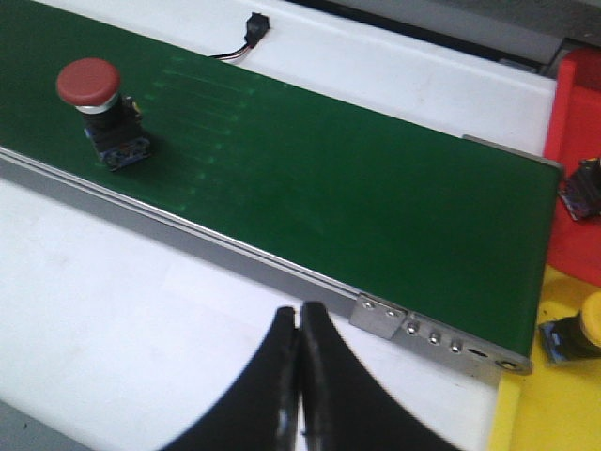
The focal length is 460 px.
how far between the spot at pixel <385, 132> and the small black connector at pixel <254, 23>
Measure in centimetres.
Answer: Close to 23.5 centimeters.
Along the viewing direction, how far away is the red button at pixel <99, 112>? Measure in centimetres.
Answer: I'd estimate 30.0 centimeters.
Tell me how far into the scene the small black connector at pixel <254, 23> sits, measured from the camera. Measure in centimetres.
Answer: It's 50.8 centimeters away.
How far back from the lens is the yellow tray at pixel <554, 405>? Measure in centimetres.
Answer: 33.2 centimeters.
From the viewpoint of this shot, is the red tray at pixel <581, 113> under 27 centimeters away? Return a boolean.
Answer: False
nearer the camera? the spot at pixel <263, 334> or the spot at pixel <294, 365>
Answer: The spot at pixel <294, 365>, it seems.
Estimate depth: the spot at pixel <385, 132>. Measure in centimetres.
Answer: Approximately 36.3 centimeters.
